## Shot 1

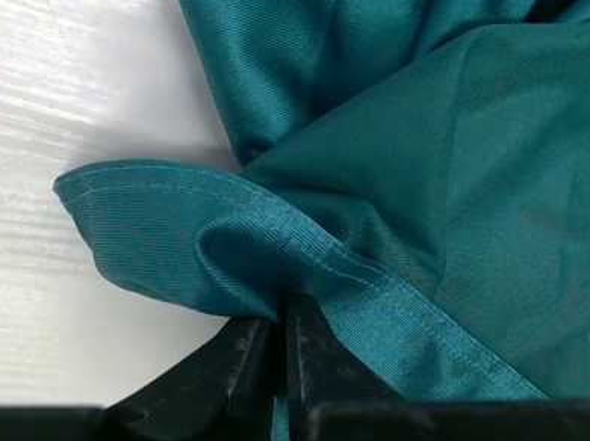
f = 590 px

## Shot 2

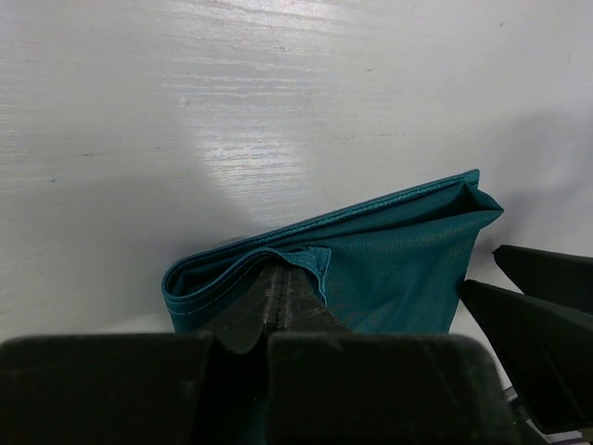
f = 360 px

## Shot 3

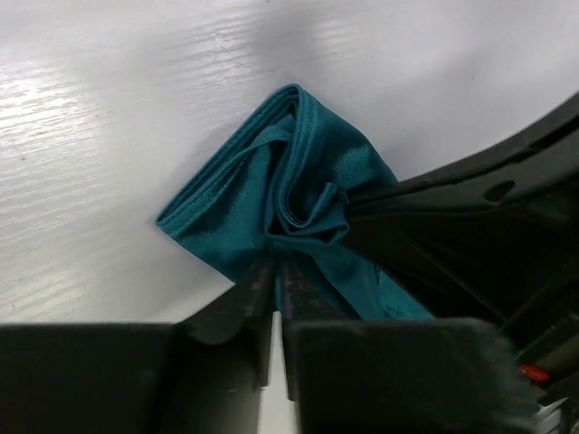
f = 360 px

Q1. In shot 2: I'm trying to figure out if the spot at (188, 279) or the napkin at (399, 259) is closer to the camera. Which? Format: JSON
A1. {"result": "spot at (188, 279)"}

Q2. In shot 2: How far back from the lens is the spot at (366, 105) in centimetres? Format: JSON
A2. {"result_cm": 13.7}

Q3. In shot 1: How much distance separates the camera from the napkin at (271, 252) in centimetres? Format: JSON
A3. {"result_cm": 14.7}

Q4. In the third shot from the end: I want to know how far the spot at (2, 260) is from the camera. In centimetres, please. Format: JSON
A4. {"result_cm": 17.1}

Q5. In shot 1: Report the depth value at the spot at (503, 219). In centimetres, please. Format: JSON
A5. {"result_cm": 18.8}

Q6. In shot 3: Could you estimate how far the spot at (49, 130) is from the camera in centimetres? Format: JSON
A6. {"result_cm": 12.3}

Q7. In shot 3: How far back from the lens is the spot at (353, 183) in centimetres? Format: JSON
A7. {"result_cm": 16.1}

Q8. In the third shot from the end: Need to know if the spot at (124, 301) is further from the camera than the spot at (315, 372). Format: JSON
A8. {"result": true}

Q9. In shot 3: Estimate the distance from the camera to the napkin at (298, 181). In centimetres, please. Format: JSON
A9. {"result_cm": 14.9}

